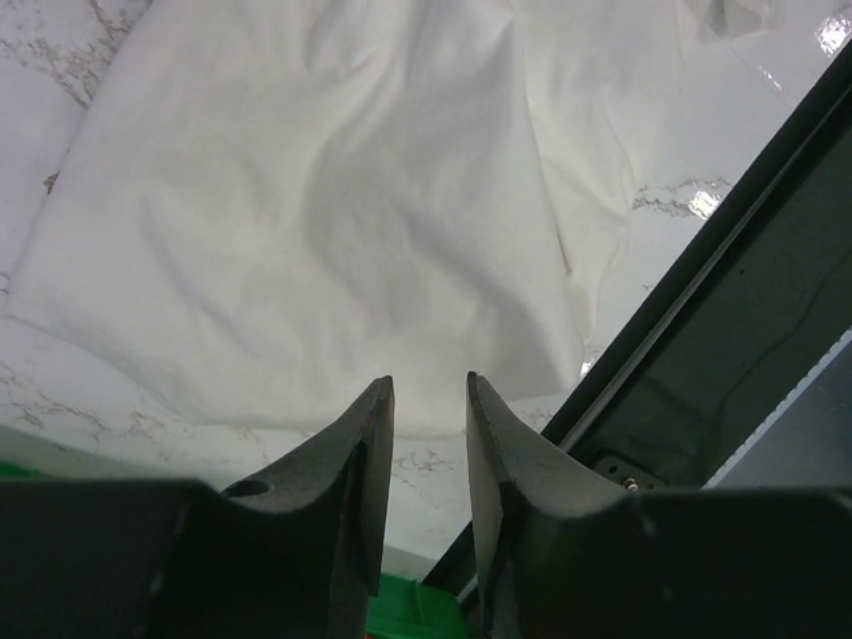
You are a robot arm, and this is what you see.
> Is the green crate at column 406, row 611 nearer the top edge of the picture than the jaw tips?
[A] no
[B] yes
A
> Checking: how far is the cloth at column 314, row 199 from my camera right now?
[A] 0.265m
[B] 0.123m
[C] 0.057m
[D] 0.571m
A
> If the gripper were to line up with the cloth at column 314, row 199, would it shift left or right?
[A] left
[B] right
A
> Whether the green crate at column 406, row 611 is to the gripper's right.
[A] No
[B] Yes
A
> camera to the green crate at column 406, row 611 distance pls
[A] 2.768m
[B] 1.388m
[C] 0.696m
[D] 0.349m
D
